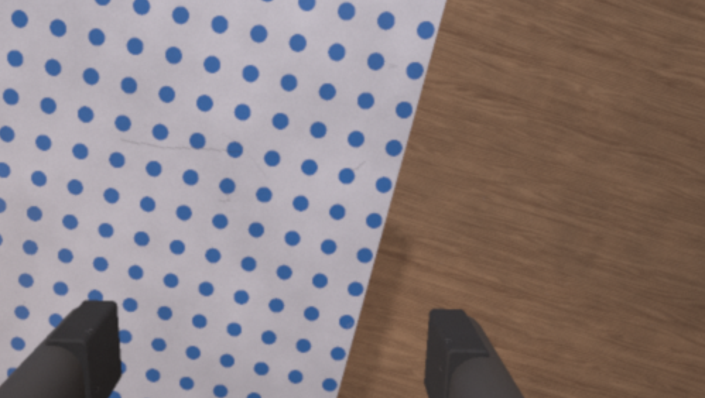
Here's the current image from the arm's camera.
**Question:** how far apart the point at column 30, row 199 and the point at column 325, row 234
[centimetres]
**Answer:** That's roughly 13.2 cm.

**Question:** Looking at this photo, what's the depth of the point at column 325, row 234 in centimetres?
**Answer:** Approximately 25.0 cm.

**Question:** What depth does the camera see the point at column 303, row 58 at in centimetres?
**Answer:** It's about 23.2 cm away.

